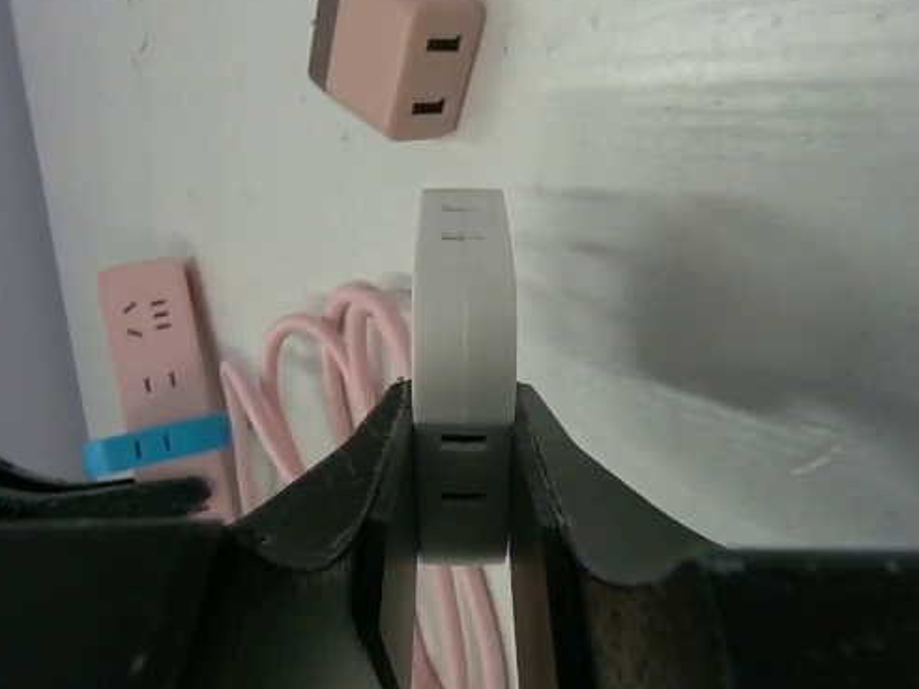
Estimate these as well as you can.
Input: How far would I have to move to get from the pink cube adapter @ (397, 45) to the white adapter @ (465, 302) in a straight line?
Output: approx. 104 millimeters
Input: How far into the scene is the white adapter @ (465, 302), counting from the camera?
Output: approx. 115 millimeters
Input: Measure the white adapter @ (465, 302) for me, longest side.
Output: approx. 67 millimeters
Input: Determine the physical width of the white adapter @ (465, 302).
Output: approx. 16 millimeters
